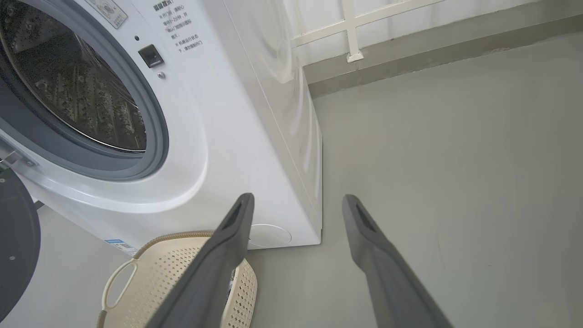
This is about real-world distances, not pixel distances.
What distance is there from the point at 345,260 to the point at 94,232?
613 mm

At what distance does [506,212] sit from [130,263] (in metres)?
0.765

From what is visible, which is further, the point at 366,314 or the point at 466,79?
the point at 466,79

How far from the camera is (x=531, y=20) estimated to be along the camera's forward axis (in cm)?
72.5

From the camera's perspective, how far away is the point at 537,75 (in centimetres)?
61.5

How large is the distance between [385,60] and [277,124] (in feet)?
2.421

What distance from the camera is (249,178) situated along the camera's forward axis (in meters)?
0.345

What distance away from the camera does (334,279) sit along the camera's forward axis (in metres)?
0.419

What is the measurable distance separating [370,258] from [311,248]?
43.9cm

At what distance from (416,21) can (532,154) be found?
73.6 cm

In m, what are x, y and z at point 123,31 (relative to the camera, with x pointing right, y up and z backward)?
(-0.182, 0.143, -0.233)

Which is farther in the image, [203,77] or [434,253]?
[434,253]

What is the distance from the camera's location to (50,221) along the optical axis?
1.028m

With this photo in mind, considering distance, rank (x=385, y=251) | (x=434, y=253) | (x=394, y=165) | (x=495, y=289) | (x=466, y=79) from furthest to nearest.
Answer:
1. (x=466, y=79)
2. (x=394, y=165)
3. (x=434, y=253)
4. (x=495, y=289)
5. (x=385, y=251)

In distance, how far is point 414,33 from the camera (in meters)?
0.952

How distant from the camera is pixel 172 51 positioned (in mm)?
227

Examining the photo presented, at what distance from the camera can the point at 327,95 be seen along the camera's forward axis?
0.964 m

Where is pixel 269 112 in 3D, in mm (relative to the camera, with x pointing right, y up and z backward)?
(-29, 70, -308)

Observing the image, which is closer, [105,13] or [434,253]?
[105,13]

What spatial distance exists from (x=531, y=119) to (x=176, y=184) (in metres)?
0.824

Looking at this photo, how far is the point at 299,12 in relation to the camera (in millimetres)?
859

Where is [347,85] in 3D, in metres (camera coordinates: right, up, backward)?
(0.236, 0.320, -0.917)

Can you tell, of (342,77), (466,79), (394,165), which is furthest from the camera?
(342,77)
